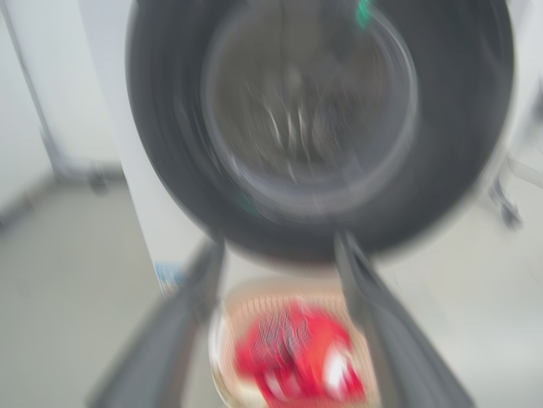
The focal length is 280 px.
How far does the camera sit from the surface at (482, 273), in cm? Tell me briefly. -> The depth is 75.1 cm.
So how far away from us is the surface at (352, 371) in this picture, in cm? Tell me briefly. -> Looks like 47.8 cm.
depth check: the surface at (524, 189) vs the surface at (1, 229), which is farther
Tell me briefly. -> Farther: the surface at (524, 189)
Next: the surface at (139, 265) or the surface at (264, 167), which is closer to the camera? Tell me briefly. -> Pretty sure it's the surface at (264, 167).
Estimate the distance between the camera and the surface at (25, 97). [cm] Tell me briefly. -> 89.7 cm from the camera.
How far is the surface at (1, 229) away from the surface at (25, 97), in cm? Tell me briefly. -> 43.2 cm or so.
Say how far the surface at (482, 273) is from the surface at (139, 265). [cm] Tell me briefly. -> About 96.2 cm apart.
